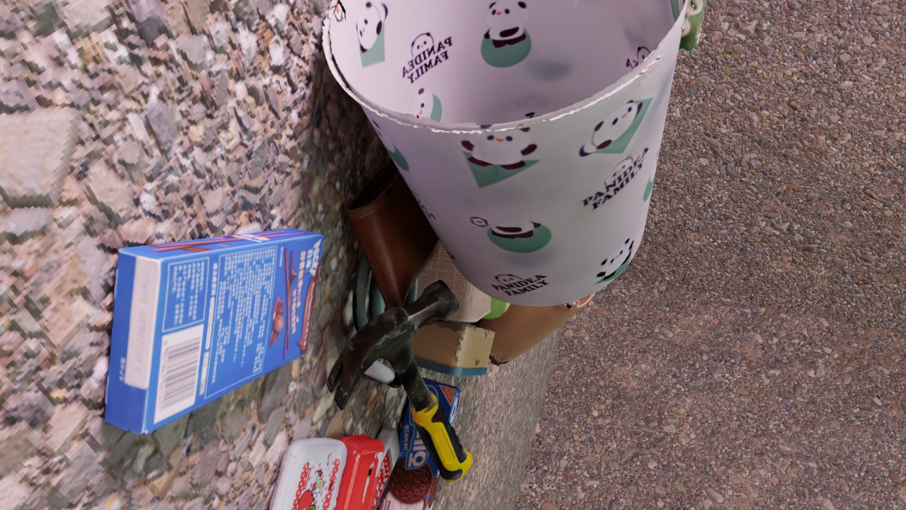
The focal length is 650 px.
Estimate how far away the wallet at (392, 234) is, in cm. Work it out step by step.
Edges: (358, 193), (406, 304)
Real size ~ 10.6 cm
Size in pixels = sqrt((406 - 358)**2 + (304 - 193)**2) = 121 px
Distance = focal length * real size / size in pixels = 650 * 10.6 / 121 = 56.9 cm
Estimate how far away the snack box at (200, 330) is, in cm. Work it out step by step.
Edges: (111, 327), (310, 327)
Real size ~ 11.3 cm
Size in pixels = 310 - 111 = 199 px
Distance = focal length * real size / size in pixels = 650 * 11.3 / 199 = 36.9 cm
